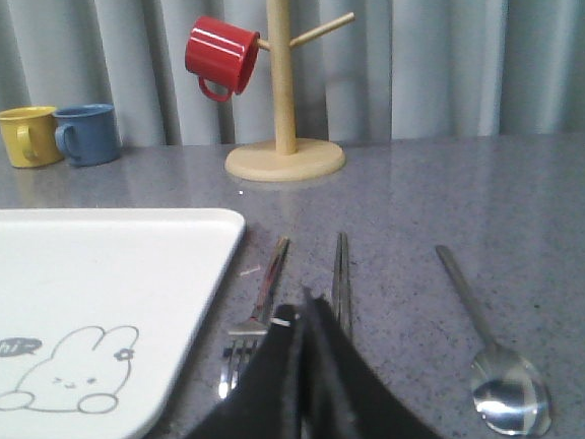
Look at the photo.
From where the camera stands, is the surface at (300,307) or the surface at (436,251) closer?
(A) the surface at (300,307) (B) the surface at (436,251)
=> (A) the surface at (300,307)
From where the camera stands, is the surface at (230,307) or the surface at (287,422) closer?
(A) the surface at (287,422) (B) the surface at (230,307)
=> (A) the surface at (287,422)
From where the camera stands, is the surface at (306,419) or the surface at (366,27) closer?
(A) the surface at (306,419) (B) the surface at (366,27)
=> (A) the surface at (306,419)
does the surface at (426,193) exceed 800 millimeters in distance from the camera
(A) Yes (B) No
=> (B) No
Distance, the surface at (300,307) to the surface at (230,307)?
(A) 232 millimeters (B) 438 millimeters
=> (A) 232 millimeters
